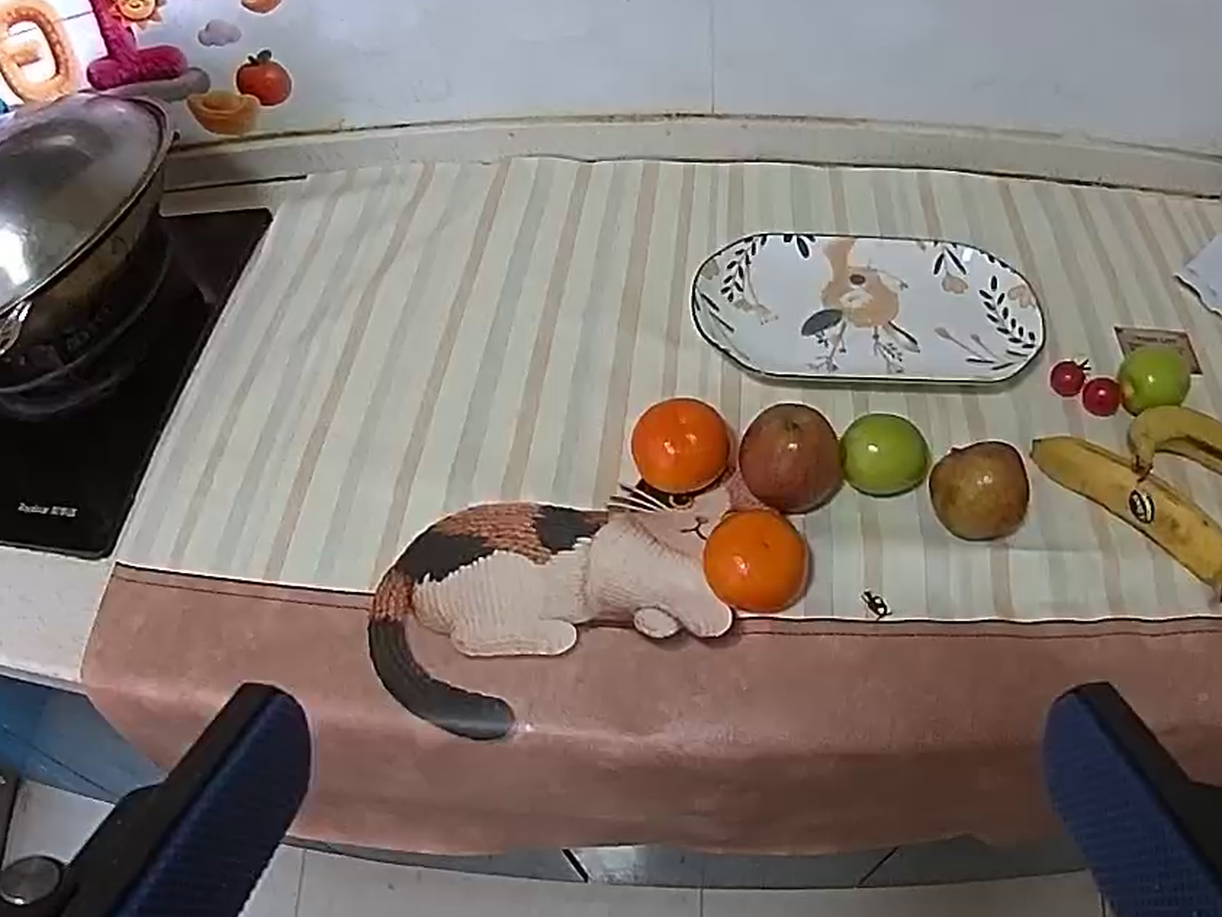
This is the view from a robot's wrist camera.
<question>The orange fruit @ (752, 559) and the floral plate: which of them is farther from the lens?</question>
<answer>the floral plate</answer>
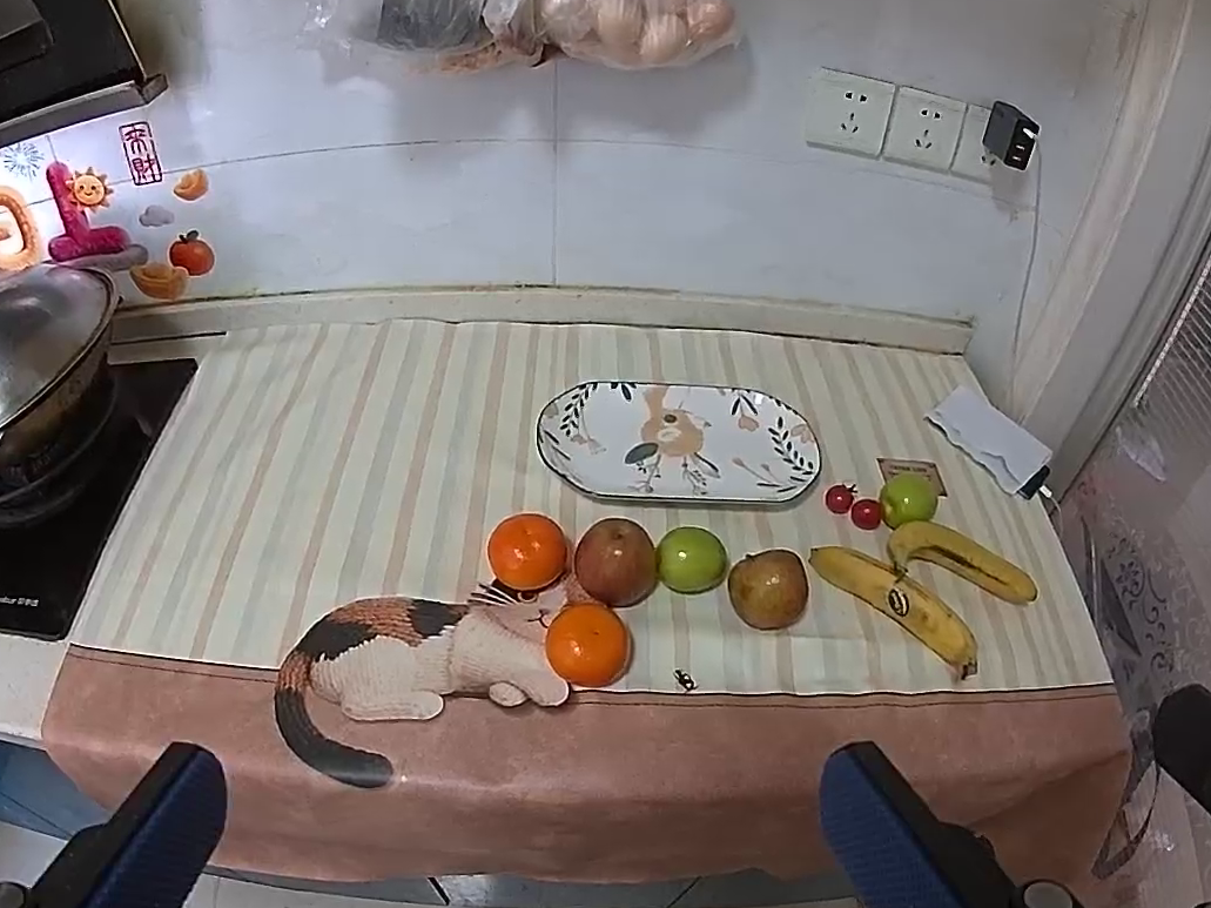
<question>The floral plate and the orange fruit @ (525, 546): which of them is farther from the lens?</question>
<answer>the floral plate</answer>
